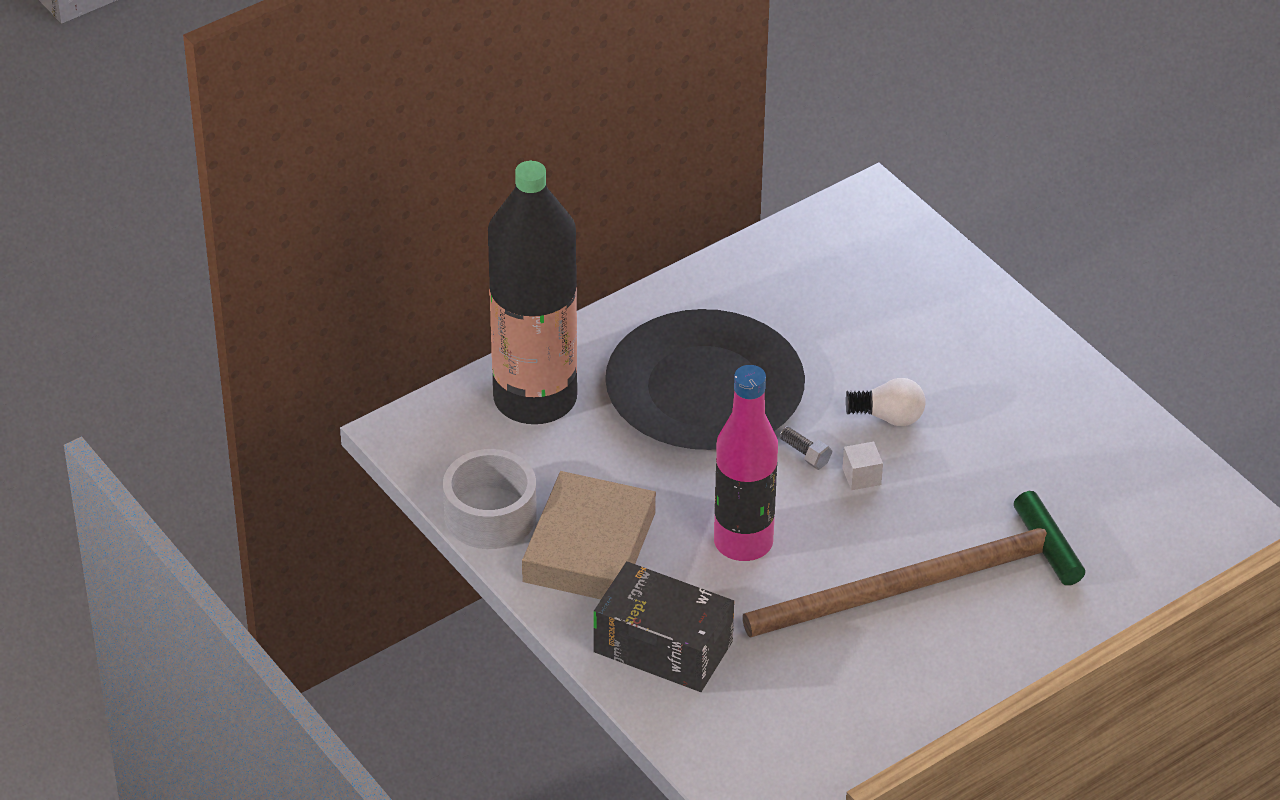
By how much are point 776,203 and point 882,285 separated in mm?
1101

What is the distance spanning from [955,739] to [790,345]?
78.1 centimetres

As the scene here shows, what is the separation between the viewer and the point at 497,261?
11.604 feet

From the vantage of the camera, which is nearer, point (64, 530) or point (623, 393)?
point (623, 393)

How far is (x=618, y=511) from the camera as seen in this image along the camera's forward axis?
3547 millimetres

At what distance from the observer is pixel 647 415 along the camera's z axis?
367.4 cm

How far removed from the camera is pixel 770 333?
3755 millimetres

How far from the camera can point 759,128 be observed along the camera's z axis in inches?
164.35

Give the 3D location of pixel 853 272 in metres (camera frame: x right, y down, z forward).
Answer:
(0.231, -0.138, 3.844)

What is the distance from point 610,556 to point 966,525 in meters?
0.368

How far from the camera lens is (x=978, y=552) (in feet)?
11.554

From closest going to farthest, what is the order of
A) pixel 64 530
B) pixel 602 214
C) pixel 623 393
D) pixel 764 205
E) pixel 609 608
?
pixel 609 608
pixel 623 393
pixel 602 214
pixel 64 530
pixel 764 205

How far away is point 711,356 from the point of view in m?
3.745

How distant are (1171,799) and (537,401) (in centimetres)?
77.3

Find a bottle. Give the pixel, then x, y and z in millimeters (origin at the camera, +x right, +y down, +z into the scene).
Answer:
(746, 472), at (104, 70, 3455)

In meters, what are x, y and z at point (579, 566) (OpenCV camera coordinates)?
(-0.060, 0.164, 3.494)

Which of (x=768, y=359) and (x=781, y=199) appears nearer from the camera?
(x=768, y=359)

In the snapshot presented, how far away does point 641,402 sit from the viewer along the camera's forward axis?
3689 millimetres
